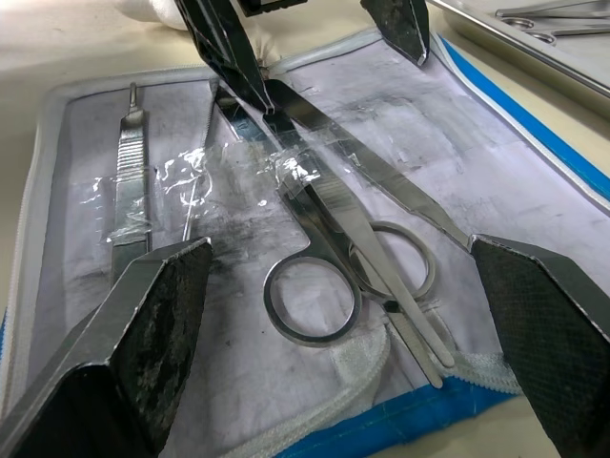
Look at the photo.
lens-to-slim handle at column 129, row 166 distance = 0.126 metres
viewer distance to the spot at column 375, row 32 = 0.186 metres
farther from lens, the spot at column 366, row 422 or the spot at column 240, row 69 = the spot at column 240, row 69
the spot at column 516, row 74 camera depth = 0.171 metres
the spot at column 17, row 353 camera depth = 0.080 metres
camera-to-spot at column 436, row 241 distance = 0.109 metres
